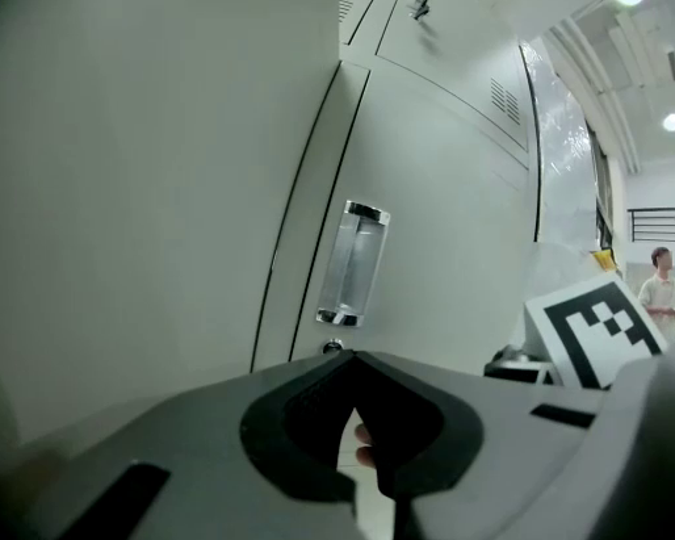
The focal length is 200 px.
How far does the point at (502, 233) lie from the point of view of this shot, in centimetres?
19.6 cm

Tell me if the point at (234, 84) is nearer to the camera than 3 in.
no

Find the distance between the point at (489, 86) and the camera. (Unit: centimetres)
17.2 cm

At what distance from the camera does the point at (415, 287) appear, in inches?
7.2 in

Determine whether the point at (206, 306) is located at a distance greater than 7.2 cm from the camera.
yes

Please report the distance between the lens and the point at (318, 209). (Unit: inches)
6.3 in

